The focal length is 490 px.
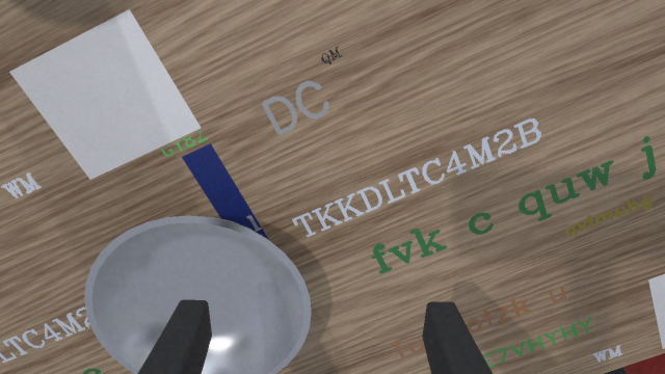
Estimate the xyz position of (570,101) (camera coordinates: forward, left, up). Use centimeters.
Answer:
(19.7, -9.6, 3.4)

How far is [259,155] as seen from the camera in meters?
0.202

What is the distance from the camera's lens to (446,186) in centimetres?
21.1

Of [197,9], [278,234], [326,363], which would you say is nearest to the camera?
[197,9]

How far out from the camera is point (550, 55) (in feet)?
0.619

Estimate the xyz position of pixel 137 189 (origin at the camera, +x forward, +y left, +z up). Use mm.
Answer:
(206, 82, -1)

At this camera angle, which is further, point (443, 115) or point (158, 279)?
point (158, 279)

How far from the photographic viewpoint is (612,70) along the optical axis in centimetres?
19.2

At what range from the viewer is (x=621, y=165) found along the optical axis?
21.0 cm

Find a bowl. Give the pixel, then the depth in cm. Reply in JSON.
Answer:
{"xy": [211, 271], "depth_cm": 22.1}

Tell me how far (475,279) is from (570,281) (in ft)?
0.153

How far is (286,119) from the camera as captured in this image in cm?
19.6

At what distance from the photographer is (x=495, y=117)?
0.652ft

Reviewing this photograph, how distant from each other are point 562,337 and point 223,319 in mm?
171

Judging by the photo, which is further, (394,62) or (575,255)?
(575,255)

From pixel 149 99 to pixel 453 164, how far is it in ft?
0.412

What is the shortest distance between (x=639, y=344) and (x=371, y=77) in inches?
7.94

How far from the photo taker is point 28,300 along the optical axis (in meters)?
0.229
